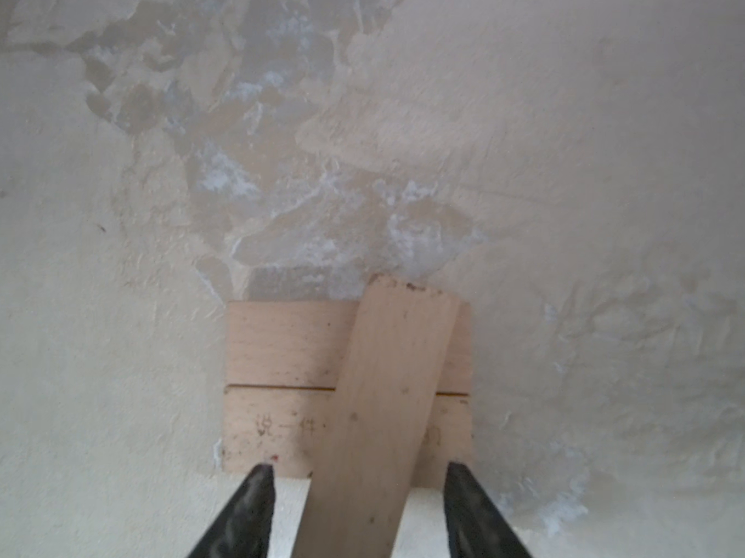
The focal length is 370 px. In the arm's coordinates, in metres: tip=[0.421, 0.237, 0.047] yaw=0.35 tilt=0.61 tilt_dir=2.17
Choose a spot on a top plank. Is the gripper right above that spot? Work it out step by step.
Top plank: at (381, 430)
Going straight down, the gripper lands at: (355, 491)
Gap right in the image ≈ 0.007 m
Gap up in the image ≈ 0.014 m
Image right, in the arm's axes = (cos(yaw), sin(yaw)) = (cos(0.35), sin(0.35)) = (0.939, 0.343)
Image up, in the arm's axes = (-sin(yaw), cos(yaw)) = (-0.343, 0.939)
Move = gap right · image right + gap up · image up = 0.007 · (0.939, 0.343) + 0.014 · (-0.343, 0.939) = (0.002, 0.016) m
Goal = tip + move = (0.421, 0.237) + (0.002, 0.016) = (0.423, 0.253) m
Length of the move = √(0.002² + 0.016²) = 0.016 m
Lined up (within 0.02 m)? 0.016 < 0.02, so yes
